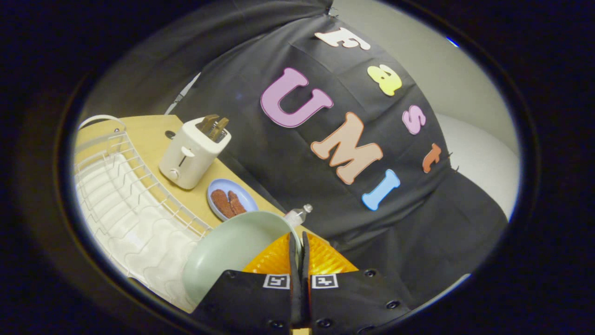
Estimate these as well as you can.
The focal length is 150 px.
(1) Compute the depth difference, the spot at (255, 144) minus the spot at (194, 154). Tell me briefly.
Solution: 42.2 cm more distance.
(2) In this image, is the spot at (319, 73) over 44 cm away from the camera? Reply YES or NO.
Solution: YES
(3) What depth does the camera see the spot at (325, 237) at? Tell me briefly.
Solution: 89.1 cm from the camera.
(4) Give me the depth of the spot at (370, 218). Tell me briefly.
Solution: 88.6 cm.
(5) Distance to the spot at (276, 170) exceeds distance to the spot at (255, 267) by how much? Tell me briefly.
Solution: Estimated 69.5 cm.
